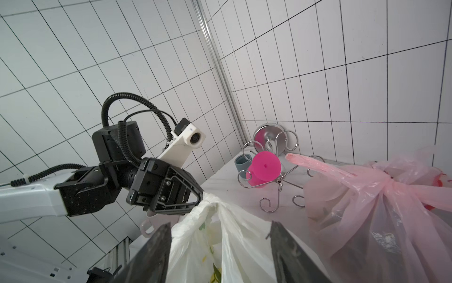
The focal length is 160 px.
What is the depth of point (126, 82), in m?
0.604
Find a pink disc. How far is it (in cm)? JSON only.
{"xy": [266, 164], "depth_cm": 42.7}
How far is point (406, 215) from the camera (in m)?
0.197
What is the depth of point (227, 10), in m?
0.635
